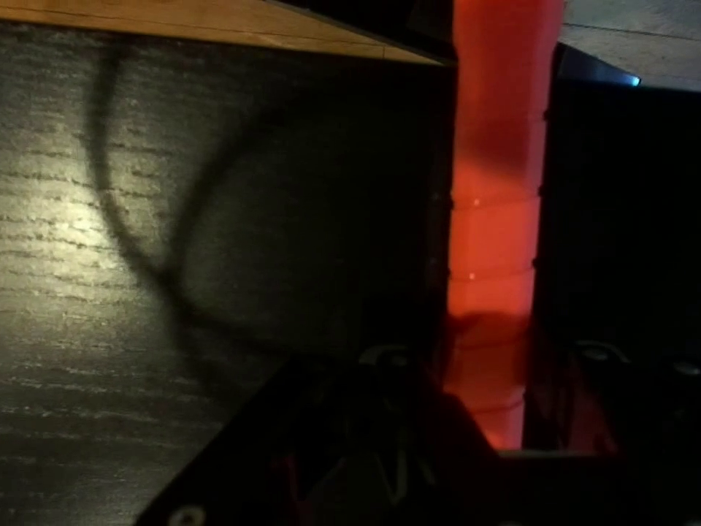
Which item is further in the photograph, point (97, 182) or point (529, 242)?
point (97, 182)

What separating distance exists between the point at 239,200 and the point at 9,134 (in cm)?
6.5

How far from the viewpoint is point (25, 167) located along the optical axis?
158 millimetres

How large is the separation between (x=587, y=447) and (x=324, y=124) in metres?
0.111

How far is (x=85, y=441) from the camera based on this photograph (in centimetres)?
17.4

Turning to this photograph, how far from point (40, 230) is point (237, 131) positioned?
6.4cm

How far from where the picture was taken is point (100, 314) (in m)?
0.167

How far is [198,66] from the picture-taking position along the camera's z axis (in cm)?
15.5

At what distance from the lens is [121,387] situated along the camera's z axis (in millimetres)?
171

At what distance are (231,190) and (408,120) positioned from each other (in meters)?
0.057

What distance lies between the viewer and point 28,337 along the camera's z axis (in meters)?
0.167

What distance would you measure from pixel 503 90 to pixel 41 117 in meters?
0.126

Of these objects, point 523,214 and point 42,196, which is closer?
point 523,214

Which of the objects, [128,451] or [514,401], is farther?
[128,451]

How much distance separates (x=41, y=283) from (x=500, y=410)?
0.138 metres

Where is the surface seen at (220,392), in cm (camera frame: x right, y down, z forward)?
(-4.1, 4.1, 17.3)

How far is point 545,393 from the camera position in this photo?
0.154 meters

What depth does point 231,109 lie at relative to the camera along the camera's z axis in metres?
0.157

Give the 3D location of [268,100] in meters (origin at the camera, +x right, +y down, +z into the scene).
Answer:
(-0.023, -0.047, 0.157)

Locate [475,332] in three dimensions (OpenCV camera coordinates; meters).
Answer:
(0.034, 0.019, 0.142)

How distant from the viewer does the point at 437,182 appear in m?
0.162
